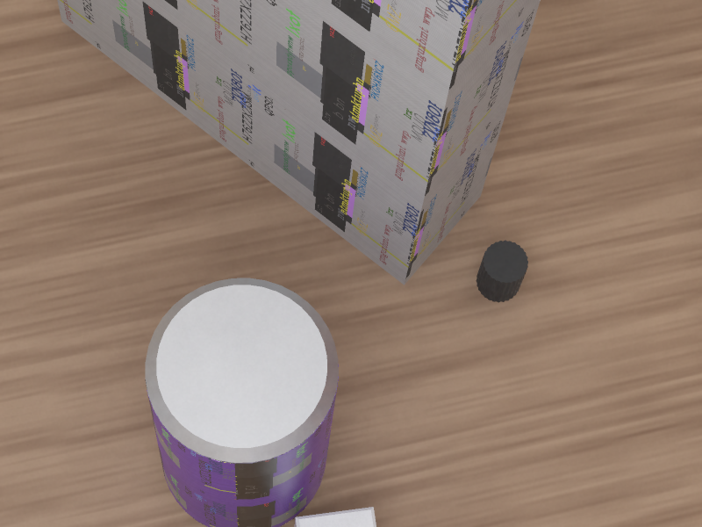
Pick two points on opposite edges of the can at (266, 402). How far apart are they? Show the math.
Actual span ~ 6.2 cm
Edge pixels: (149, 402), (334, 402)
Apparent span = 334 - 149 = 185 px
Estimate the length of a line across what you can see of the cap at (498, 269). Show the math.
Actual span ~ 1.8 cm
Edge pixels: (481, 263), (522, 279)
Apparent span = sqrt((522 - 481)**2 + (279 - 263)**2) = 44 px
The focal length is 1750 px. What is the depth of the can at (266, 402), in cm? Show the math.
Distance from the camera = focal length * actual span / apparent span = 1750 * 6.2 / 185 = 58.6 cm
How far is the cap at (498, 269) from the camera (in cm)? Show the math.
Distance from the camera = focal length * actual span / apparent span = 1750 * 1.8 / 44 = 71.6 cm
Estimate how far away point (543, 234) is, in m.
0.747
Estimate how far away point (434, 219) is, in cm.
69.4
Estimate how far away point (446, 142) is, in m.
0.615
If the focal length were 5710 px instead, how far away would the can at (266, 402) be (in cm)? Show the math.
Distance from the camera = focal length * actual span / apparent span = 5710 * 6.2 / 185 = 191.4 cm
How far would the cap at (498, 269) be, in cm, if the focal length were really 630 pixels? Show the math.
Distance from the camera = focal length * actual span / apparent span = 630 * 1.8 / 44 = 25.8 cm
